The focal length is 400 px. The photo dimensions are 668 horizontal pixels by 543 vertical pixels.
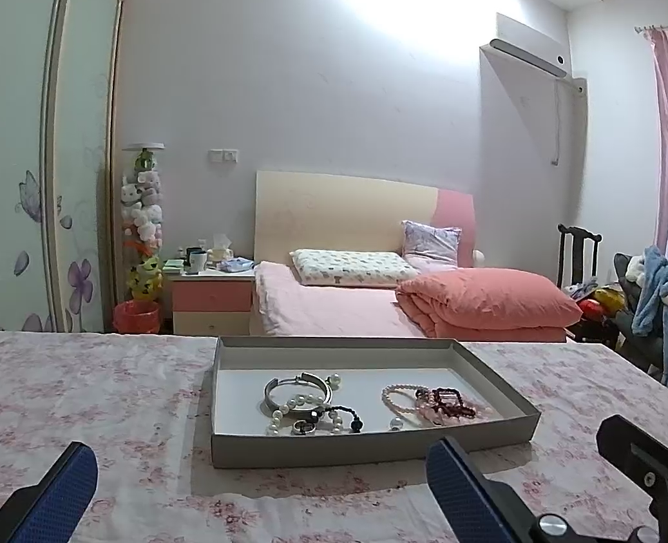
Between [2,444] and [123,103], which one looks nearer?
[2,444]

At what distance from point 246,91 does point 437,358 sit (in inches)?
86.70

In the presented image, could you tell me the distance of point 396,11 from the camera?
236.8 centimetres

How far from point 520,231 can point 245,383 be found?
9.823 ft

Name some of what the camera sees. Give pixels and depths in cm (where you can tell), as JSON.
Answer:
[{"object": "shallow grey tray", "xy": [367, 449], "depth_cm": 30.8}, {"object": "nightstand", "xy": [212, 297], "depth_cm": 208.8}, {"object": "pink bed", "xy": [387, 299], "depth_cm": 195.4}, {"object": "silver bangle", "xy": [296, 391]}]

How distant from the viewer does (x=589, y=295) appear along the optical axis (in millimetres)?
2287

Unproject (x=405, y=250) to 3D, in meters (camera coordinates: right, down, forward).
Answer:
(0.459, -0.138, 2.528)

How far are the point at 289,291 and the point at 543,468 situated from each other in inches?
65.07

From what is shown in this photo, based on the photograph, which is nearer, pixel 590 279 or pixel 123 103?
pixel 123 103

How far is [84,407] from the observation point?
32.8 centimetres

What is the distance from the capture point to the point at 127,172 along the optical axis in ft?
6.557

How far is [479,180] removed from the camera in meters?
2.746

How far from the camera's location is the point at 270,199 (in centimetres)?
234.6

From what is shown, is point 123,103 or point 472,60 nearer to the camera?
point 123,103

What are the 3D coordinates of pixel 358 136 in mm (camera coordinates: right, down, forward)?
(180, -873, 2473)

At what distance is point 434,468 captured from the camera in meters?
0.103

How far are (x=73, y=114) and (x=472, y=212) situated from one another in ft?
8.193

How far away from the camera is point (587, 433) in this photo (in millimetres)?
383
